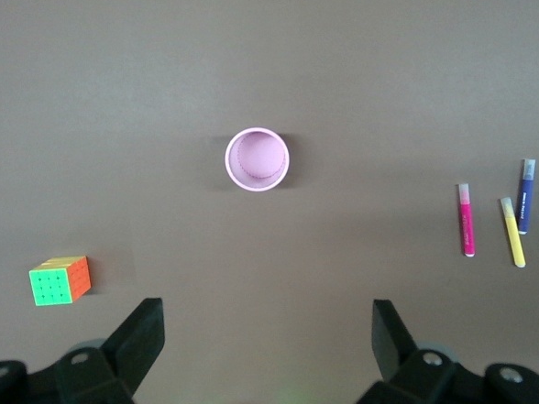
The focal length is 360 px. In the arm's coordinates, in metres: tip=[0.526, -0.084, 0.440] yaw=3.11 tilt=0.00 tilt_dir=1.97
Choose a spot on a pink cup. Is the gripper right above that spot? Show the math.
Pink cup: pixel (256, 156)
Spot straight below the gripper: (284, 200)
Offset right in the picture ~ -0.045 m
Offset up in the picture ~ 0.077 m
Picture right, in the arm's axes = (cos(yaw), sin(yaw)) = (cos(3.11), sin(3.11)) = (-1.000, 0.032)
Picture up, in the arm's axes = (-sin(yaw), cos(yaw)) = (-0.032, -1.000)
Move = offset right * picture right + offset up * picture up = -0.045 * (-1.000, 0.032) + 0.077 * (-0.032, -1.000) = (0.043, -0.078) m
New position = tip + move = (0.526, -0.084) + (0.043, -0.078) = (0.569, -0.162) m
Distance to move = sqrt(0.043**2 + (-0.078)**2) = 0.089 m
Lined up (within 0.02 m)? 0.089 >= 0.02, so no
